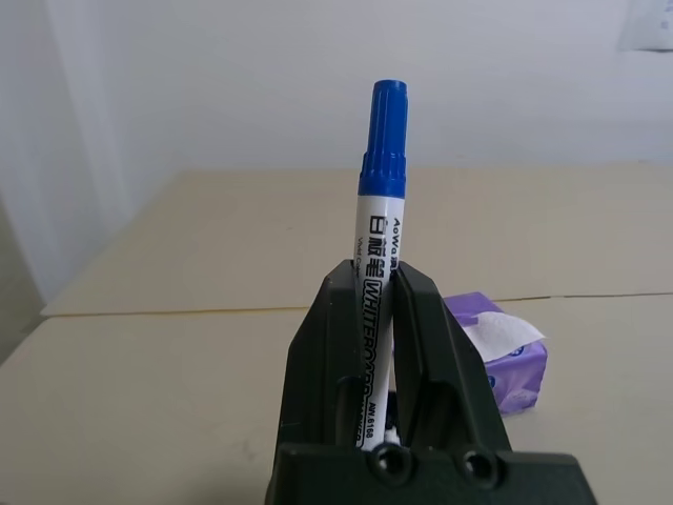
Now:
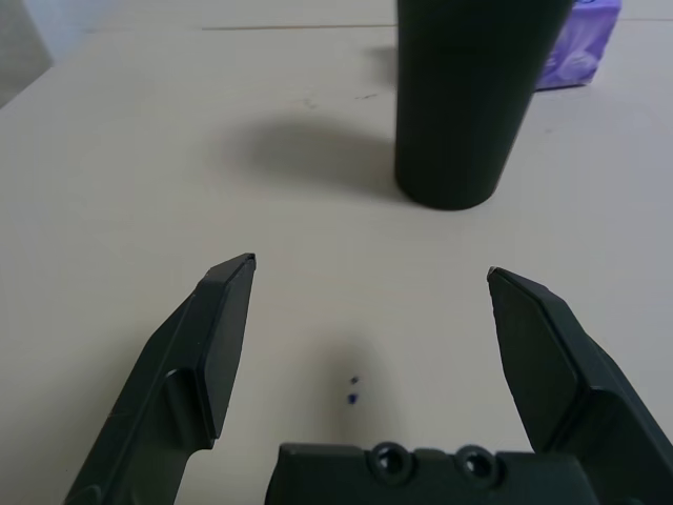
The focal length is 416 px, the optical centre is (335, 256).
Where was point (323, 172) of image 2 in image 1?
out of view
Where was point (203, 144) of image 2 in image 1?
out of view
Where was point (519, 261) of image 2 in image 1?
out of view
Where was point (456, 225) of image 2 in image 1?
out of view
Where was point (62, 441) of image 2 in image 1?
out of view
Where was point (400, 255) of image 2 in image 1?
out of view
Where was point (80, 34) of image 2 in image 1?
[46, 315]
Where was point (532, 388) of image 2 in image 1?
on the gripper
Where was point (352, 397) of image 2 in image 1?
out of view
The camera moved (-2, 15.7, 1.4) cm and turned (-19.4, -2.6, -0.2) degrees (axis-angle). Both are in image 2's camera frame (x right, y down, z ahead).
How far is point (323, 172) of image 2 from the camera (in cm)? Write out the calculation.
Match in image 1: out of view, so can't triangulate
Estimated depth ~ 26.5 cm
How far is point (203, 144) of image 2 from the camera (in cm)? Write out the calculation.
Match in image 1: out of view, so can't triangulate
Estimated depth ~ 29.4 cm
